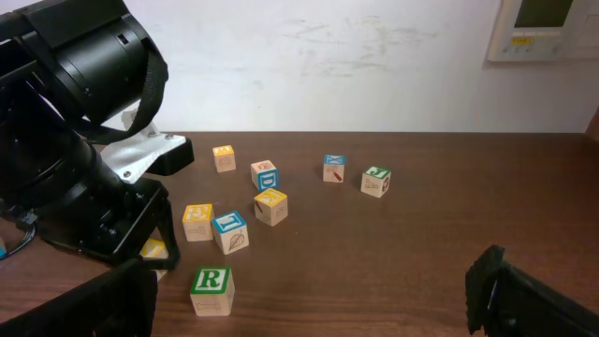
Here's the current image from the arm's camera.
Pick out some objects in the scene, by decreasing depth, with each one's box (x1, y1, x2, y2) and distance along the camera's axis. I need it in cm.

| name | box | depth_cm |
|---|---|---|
| wooden letter block | [212, 145, 236, 172] | 47.9 |
| wooden letter block | [323, 154, 345, 183] | 45.2 |
| wooden letter block | [251, 160, 279, 192] | 42.8 |
| wooden letter block | [361, 166, 391, 198] | 41.4 |
| wooden letter block | [255, 188, 288, 227] | 35.9 |
| wooden letter block | [183, 204, 214, 242] | 33.9 |
| wooden letter block | [212, 211, 249, 255] | 32.1 |
| wooden letter block | [190, 267, 235, 316] | 25.6 |

